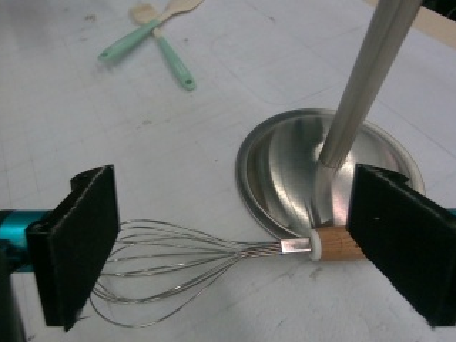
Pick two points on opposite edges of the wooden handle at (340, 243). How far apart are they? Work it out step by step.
Physical span ≈ 2.1 cm
Endpoints: (340, 227), (340, 260)
Span in the image = 260 − 227 = 33 px
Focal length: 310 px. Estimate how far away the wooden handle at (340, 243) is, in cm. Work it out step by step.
Distance from the camera = focal length × physical span / span in the image = 310 × 2.1 / 33 = 19.7 cm
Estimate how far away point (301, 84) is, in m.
0.322
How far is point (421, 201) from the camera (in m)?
0.073
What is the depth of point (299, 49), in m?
0.361
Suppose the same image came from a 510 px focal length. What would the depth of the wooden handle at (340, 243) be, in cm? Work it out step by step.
Distance from the camera = focal length × physical span / span in the image = 510 × 2.1 / 33 = 32.5 cm
